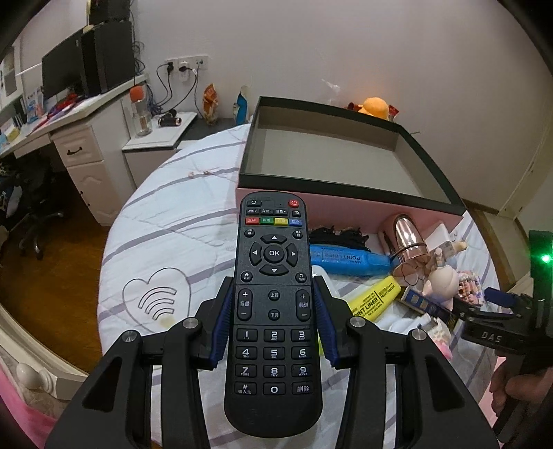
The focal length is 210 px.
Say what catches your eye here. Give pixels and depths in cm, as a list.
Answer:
- striped bedspread [166,235]: 19.0 cm
- pink box [349,204]: 18.8 cm
- black remote control [274,311]: 9.7 cm
- blue marker [349,259]: 18.2 cm
- yellow highlighter [375,299]: 15.9 cm

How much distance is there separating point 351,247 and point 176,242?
0.17 metres

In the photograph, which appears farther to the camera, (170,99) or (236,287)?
(170,99)

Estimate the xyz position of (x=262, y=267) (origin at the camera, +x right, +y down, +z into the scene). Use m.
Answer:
(-0.005, 0.021, 0.112)

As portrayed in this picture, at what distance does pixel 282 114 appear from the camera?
0.33 meters

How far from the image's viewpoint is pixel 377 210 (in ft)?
0.63

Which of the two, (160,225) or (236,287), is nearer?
(236,287)

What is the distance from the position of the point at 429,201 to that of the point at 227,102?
113.0cm

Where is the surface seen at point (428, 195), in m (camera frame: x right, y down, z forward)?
(0.243, -0.049, 0.262)

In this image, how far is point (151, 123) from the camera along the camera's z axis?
879 mm

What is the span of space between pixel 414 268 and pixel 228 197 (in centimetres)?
21.6

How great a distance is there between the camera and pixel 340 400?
0.369 feet

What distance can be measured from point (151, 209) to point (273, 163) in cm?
16.4

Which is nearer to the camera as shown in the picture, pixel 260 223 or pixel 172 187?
pixel 260 223

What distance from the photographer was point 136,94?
67.5 centimetres

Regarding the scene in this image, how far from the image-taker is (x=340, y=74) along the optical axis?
0.86m

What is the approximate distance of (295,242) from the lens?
0.401ft

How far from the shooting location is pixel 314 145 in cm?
32.1
